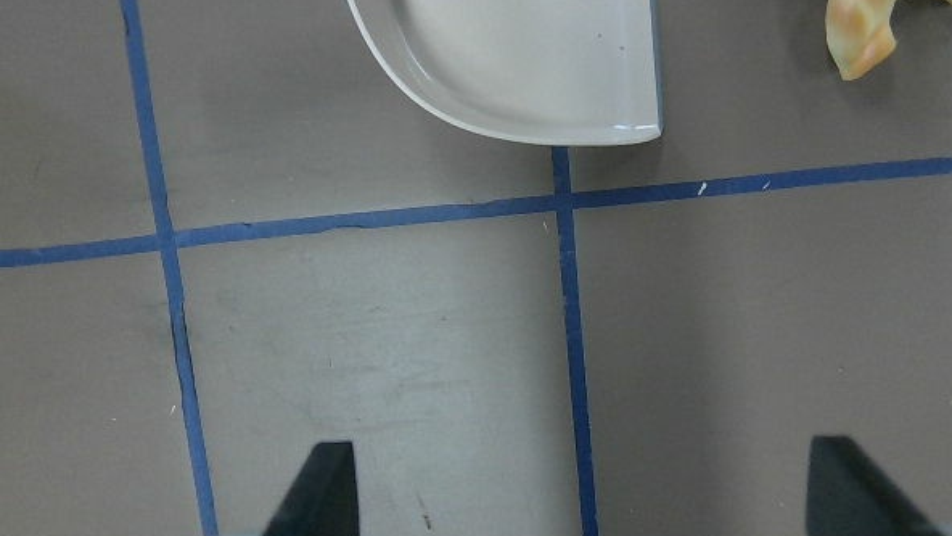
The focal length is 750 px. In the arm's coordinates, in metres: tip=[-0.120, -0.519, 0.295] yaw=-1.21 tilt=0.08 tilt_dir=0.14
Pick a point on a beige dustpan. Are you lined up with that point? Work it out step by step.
Beige dustpan: pixel (515, 7)
Going straight down, the gripper lands at: (550, 263)
Gap right in the picture ≈ -0.017 m
Gap up in the picture ≈ 0.148 m
Picture right, in the arm's axes = (cos(yaw), sin(yaw)) = (cos(-1.21), sin(-1.21)) = (0.353, -0.936)
Picture up, in the arm's axes = (-sin(yaw), cos(yaw)) = (0.936, 0.353)
Move = gap right · picture right + gap up · picture up = -0.017 · (0.353, -0.936) + 0.148 · (0.936, 0.353) = (0.133, 0.068) m
Target = tip + move = (-0.120, -0.519) + (0.133, 0.068) = (0.013, -0.451) m
Distance to move = √(0.133² + 0.068²) = 0.149 m
Lined up (within 0.02 m)? 0.149 ≥ 0.02, so no
